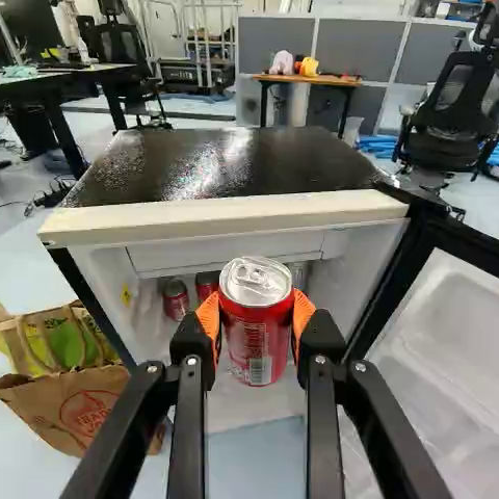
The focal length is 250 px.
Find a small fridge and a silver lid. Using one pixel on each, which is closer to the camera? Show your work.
Small fridge: pixel (465, 321), depth ≈ 29.4 cm
Silver lid: pixel (255, 281), depth ≈ 17.9 cm
Depths: 17.9 < 29.4
Closer: silver lid
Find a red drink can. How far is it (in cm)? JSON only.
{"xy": [206, 280], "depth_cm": 61.5}
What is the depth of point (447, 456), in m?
0.342
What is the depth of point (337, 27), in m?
2.369
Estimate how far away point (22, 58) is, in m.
1.645
